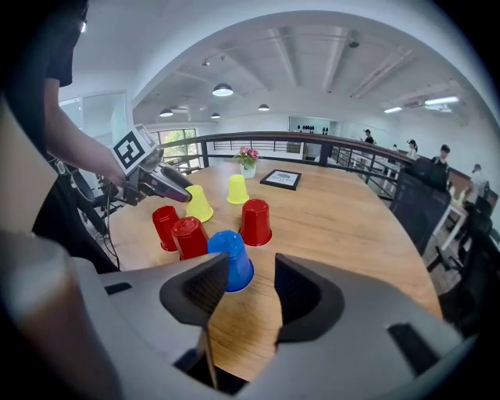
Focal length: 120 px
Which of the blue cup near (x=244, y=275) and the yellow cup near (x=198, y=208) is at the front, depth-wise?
the blue cup
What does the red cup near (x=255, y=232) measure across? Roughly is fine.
5 centimetres
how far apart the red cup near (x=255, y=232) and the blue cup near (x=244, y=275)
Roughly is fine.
8 centimetres
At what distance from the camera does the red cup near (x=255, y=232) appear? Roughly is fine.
22 centimetres
